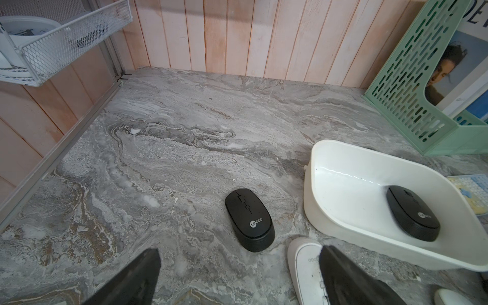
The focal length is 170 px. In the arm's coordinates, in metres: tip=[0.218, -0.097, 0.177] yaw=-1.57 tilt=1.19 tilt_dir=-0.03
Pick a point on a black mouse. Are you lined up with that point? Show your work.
Black mouse: pixel (251, 220)
Going straight down, the gripper lands at: (227, 288)
Offset right in the image ≈ 0.029 m
Offset up in the image ≈ 0.072 m
Image right, in the arm's axes = (cos(yaw), sin(yaw)) = (cos(-1.57), sin(-1.57)) = (0.001, -1.000)
Image up, in the arm's axes = (-sin(yaw), cos(yaw)) = (1.000, 0.001)
Move = offset right × image right + offset up × image up = 0.029 × (0.001, -1.000) + 0.072 × (1.000, 0.001) = (0.072, -0.029) m
Target = tip + move = (0.218, -0.097) + (0.072, -0.029) = (0.290, -0.126) m
Distance to move = √(0.072² + (-0.029)²) = 0.078 m
Lined up (within 0.02 m)? 0.078 ≥ 0.02, so no
